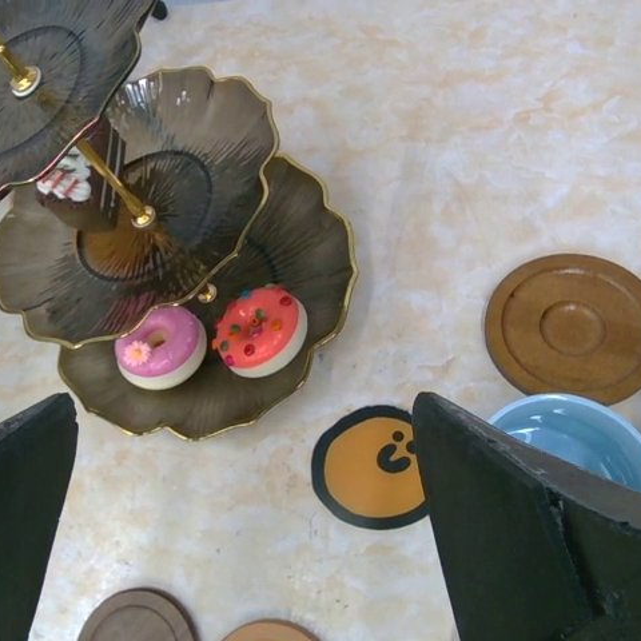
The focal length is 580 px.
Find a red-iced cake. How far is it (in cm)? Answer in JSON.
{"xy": [259, 330], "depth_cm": 40.1}
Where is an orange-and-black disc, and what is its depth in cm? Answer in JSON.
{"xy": [370, 468], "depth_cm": 38.8}
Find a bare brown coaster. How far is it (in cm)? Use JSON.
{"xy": [574, 325], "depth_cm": 38.5}
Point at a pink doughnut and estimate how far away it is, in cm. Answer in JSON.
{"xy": [160, 345], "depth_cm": 42.1}
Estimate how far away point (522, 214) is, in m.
0.434
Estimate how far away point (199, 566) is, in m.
0.393
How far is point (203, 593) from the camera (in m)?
0.386
